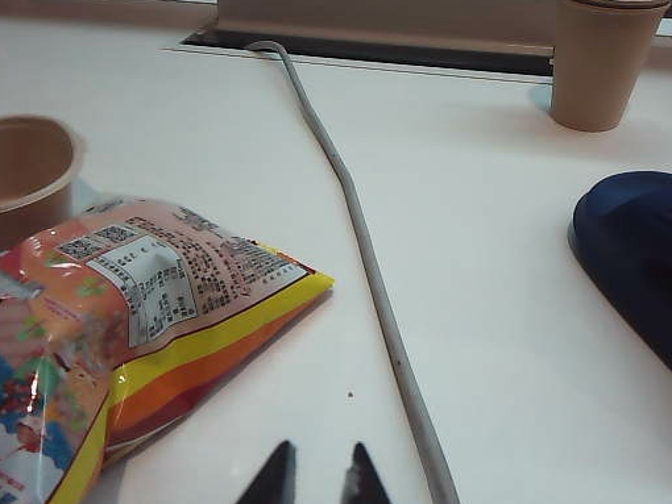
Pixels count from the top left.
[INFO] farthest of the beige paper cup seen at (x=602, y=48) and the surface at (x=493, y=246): the beige paper cup seen at (x=602, y=48)
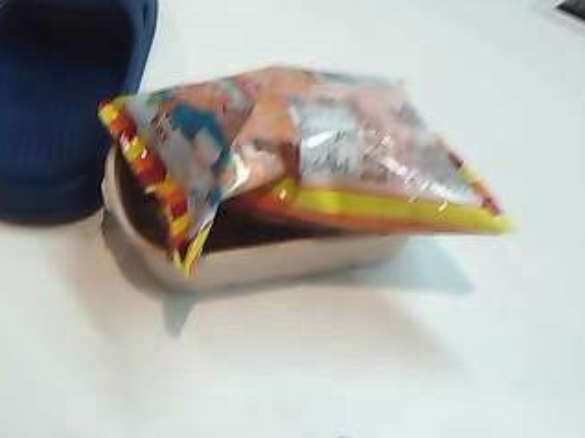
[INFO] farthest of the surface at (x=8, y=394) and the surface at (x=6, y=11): the surface at (x=6, y=11)
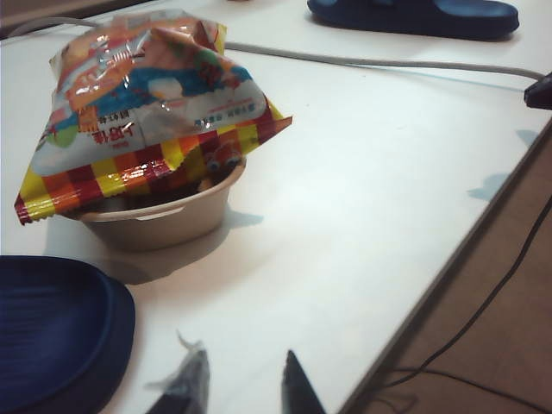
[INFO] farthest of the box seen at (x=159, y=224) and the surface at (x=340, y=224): the surface at (x=340, y=224)
